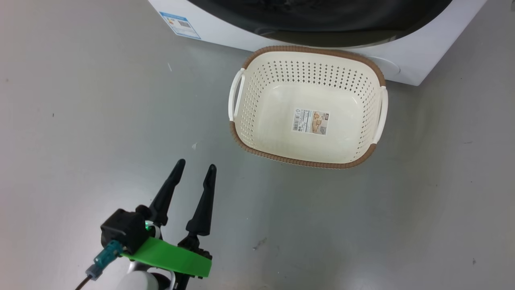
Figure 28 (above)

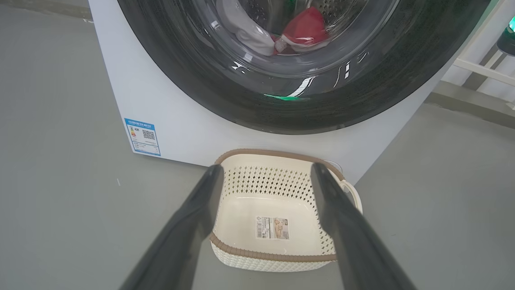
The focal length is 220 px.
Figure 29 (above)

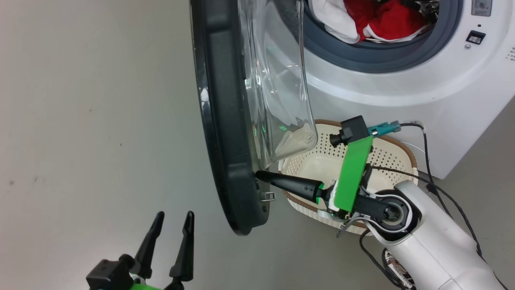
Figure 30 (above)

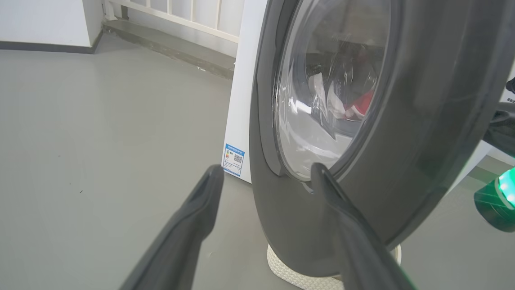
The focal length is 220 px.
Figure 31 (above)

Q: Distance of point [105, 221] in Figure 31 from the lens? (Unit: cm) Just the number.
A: 51.2
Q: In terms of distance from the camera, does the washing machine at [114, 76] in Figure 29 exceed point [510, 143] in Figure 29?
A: No
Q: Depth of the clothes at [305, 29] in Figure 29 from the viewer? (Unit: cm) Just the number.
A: 38.9
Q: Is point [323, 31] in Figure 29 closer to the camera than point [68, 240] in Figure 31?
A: Yes
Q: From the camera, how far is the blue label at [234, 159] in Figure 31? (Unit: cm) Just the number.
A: 67.0
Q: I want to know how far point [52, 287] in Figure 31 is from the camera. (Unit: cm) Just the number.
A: 39.3
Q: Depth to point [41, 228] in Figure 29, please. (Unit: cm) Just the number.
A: 39.7
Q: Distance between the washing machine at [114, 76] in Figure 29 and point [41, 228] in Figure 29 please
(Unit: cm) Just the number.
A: 31.0
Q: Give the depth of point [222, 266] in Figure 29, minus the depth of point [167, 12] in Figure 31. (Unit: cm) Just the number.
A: -92.0
